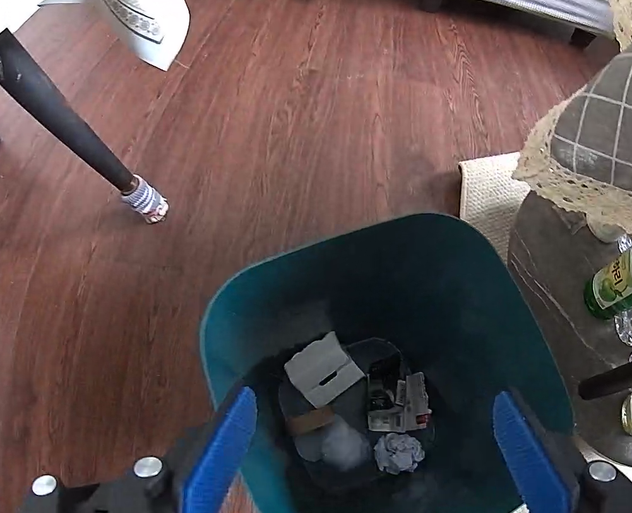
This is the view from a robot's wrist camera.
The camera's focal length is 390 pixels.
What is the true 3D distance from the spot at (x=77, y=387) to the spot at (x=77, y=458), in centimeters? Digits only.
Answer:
10.7
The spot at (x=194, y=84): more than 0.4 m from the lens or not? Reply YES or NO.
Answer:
YES
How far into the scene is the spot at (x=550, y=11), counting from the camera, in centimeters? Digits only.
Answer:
80.0
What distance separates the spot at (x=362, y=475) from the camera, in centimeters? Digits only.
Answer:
43.1
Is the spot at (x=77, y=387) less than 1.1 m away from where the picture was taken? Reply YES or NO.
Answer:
YES
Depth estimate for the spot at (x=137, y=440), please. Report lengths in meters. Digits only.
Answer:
0.456
